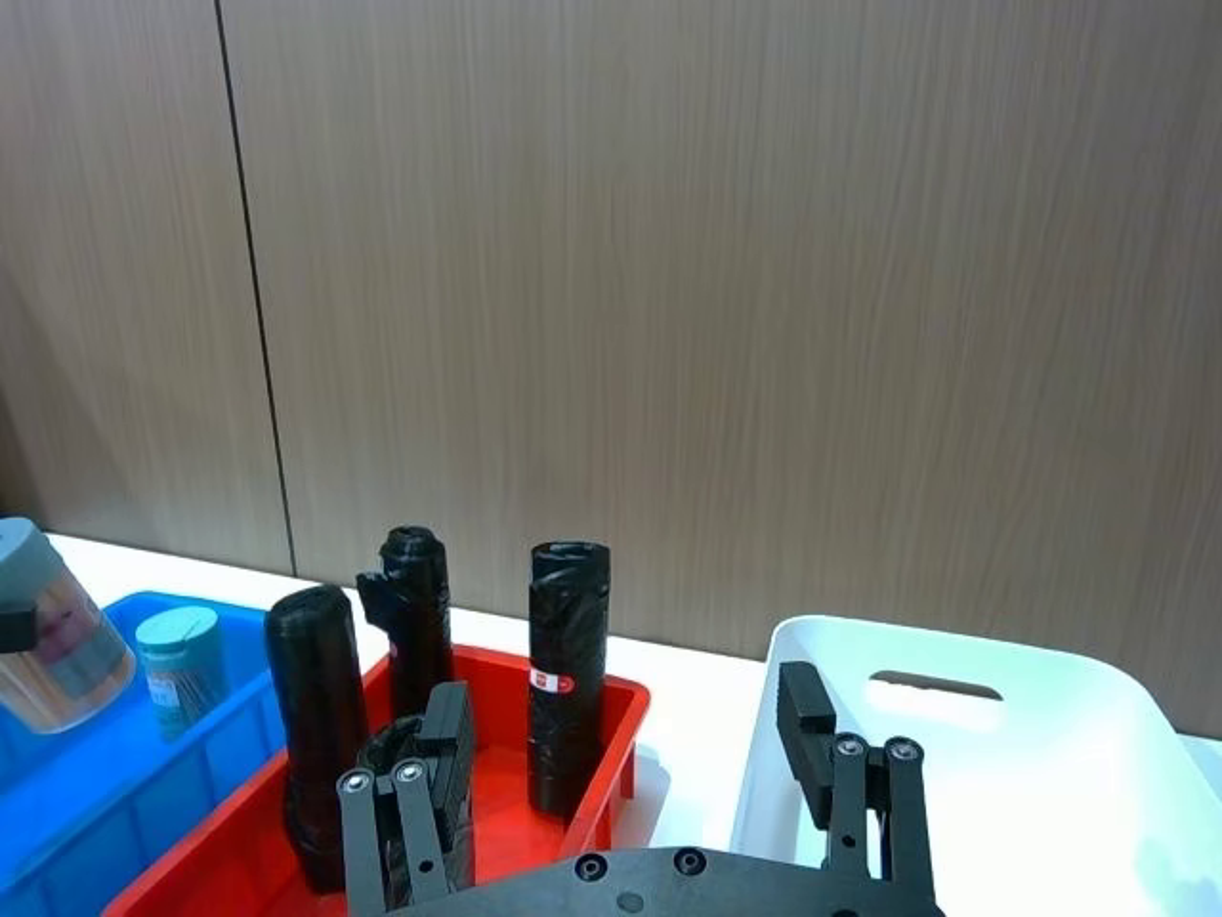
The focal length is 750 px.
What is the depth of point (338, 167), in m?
0.602
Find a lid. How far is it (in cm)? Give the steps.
Location: (172, 631)
Endpoints: (136, 629), (214, 629)
Apparent span = 214 - 136 = 78 px
True span ≈ 5.0 cm
Distance from the camera = focal length × true span / apparent span = 750 × 5.0 / 78 = 48.1 cm
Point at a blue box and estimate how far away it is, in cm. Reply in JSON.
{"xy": [117, 810], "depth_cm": 36.6}
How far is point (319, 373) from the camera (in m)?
0.663
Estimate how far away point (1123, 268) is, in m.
0.464
